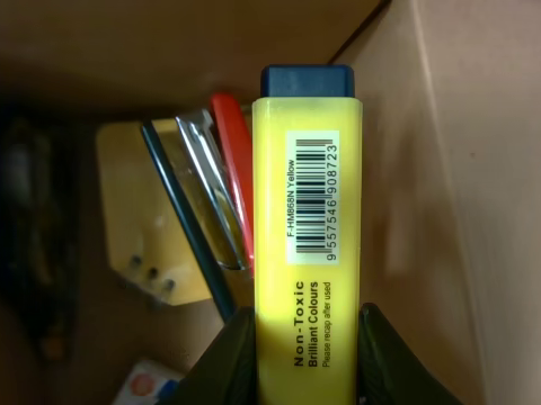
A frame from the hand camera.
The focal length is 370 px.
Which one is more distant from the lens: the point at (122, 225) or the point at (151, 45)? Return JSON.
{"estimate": "point at (122, 225)"}
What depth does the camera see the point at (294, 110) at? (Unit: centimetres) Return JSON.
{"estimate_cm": 7.5}
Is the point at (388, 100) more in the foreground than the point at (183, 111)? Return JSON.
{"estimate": true}
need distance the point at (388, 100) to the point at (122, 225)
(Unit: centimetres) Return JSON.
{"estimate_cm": 11.6}
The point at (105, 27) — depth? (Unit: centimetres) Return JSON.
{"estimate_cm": 9.8}
